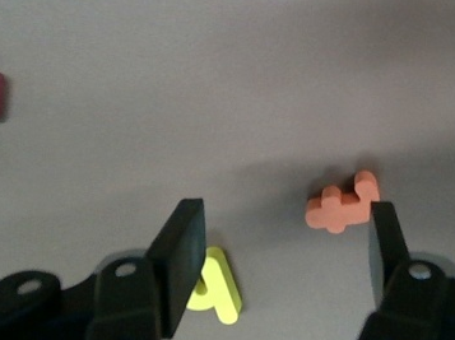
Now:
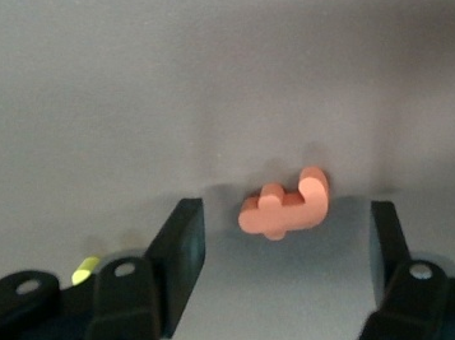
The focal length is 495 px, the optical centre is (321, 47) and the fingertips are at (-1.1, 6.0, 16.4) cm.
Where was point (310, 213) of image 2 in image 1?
[364, 209]
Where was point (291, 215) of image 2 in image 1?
[349, 212]
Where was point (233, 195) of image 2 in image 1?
[298, 195]
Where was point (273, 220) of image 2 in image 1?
[334, 217]
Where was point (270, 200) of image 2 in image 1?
[331, 200]
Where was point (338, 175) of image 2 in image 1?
[385, 174]
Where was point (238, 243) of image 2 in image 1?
[305, 237]
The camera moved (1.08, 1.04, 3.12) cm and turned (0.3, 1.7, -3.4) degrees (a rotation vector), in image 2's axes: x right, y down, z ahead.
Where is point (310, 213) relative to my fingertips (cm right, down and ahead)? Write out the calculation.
Same point in image 1: (364, 209)
Lens distortion: small
Without the rotation = (364, 209) rotated by (-0.3, -1.7, 3.4) degrees = (340, 213)
Disparity in x = 340 - 310 = 30 px
Pixels from centre = 340 - 321 = 19 px
Depth = (focal length × move right - pixels from centre × move ahead) / disparity = (495 × 1.08 - 19 × 3.12) / 30 = (534.6 - 59.28) / 30 = 475.32 / 30 = 15.8 cm
Right of the camera = (x - centre x) × depth / focal length = (310 - 321) × 15.8 / 495 = -0.4 cm
Down from the camera = (y - centre y) × depth / focal length = (213 - 47) × 15.8 / 495 = 5.3 cm
Offset = (right, down, depth) - fingertips = (-0.4, 5.3, 15.8) - (-1.1, 6.0, 16.4) = (0.7, -0.7, -0.6) cm
Between the fingers? yes
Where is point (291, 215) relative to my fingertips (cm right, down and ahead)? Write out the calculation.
Same point in image 1: (349, 212)
Lens distortion: small
Without the rotation = (349, 212) rotated by (-0.3, -1.7, 3.4) degrees = (324, 216)
Disparity in x = 324 - 291 = 33 px
Pixels from centre = 324 - 321 = 3 px
Depth = (focal length × move right - pixels from centre × move ahead) / disparity = (495 × 1.08 - 3 × 3.12) / 33 = (534.6 - 9.36) / 33 = 525.24 / 33 = 15.9 cm
Right of the camera = (x - centre x) × depth / focal length = (291 - 321) × 15.9 / 495 = -1.0 cm
Down from the camera = (y - centre y) × depth / focal length = (215 - 47) × 15.9 / 495 = 5.4 cm
Offset = (right, down, depth) - fingertips = (-1.0, 5.4, 15.9) - (-1.1, 6.0, 16.4) = (0.1, -0.6, -0.5) cm
Between the fingers? yes
